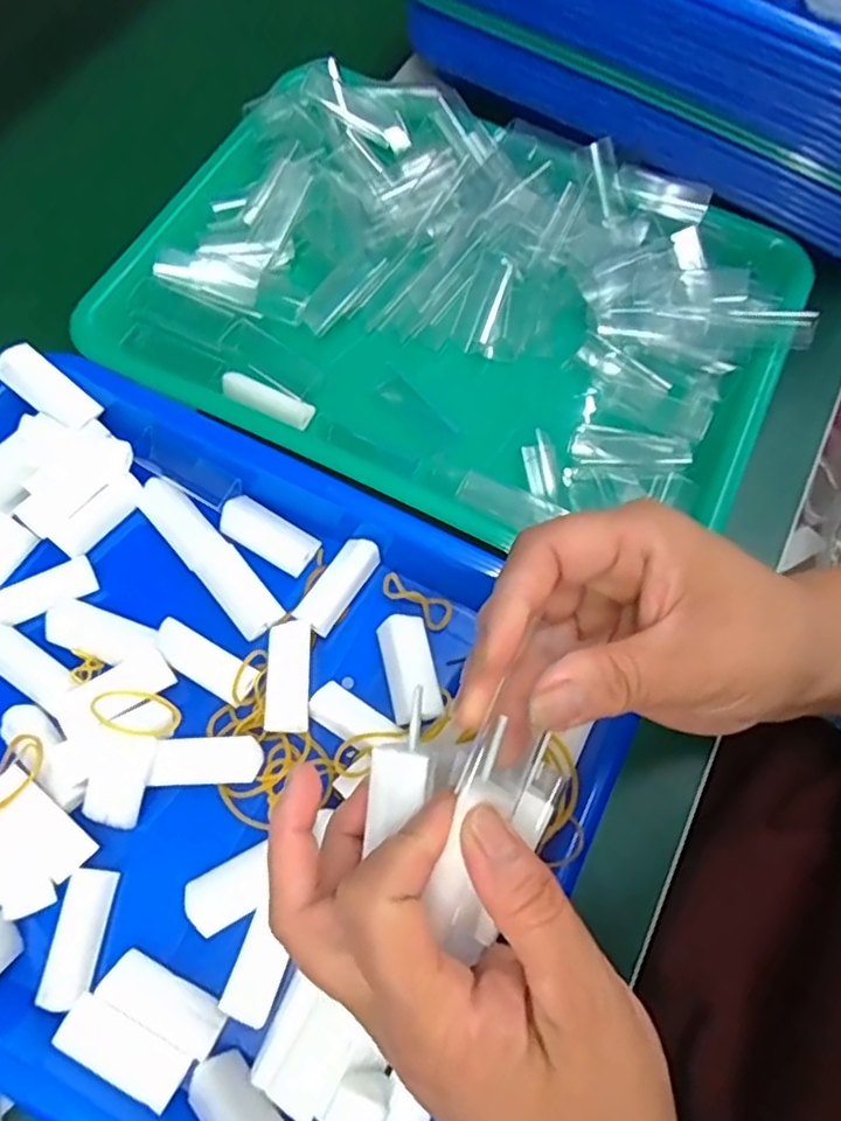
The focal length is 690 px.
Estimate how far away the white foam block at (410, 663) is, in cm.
30.1
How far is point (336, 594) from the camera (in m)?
0.31
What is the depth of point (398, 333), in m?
0.35
